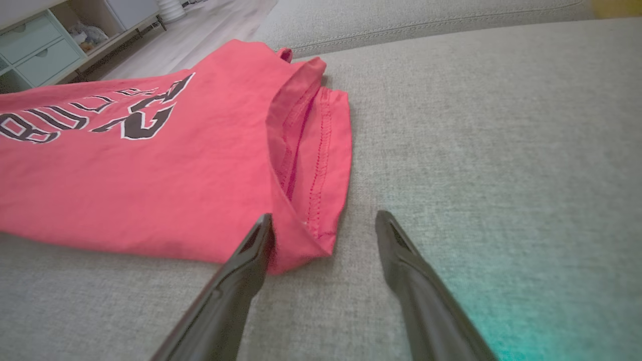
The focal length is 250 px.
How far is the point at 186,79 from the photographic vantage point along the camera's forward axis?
22.4 cm

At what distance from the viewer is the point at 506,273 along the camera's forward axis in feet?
0.26

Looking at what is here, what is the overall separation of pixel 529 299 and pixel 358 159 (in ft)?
0.27

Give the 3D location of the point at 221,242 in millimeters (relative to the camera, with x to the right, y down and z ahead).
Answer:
(-43, 18, 106)

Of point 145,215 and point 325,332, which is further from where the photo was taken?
point 145,215

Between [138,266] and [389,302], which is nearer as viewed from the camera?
[389,302]

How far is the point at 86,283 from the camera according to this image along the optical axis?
0.377ft

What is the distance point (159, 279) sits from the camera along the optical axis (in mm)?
106

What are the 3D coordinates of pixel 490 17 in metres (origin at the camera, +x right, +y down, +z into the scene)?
(0.229, -0.248, 0.322)

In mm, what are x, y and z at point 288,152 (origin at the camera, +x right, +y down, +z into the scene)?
(-17, -25, 128)

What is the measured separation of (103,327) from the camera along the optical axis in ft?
0.33

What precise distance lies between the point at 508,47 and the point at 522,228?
16.1cm

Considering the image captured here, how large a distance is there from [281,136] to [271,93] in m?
0.06

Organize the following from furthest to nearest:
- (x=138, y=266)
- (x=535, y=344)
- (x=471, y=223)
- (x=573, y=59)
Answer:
1. (x=573, y=59)
2. (x=138, y=266)
3. (x=471, y=223)
4. (x=535, y=344)

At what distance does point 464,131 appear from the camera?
119 mm

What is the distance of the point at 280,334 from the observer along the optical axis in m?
0.08

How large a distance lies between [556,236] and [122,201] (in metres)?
0.20

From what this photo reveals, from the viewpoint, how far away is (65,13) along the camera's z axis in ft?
5.66

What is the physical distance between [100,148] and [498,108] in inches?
10.26

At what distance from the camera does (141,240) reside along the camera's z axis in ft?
0.37

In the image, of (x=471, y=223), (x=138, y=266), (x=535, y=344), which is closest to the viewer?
(x=535, y=344)

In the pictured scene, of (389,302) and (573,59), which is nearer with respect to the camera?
(389,302)

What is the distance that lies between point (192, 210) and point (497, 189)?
0.14m
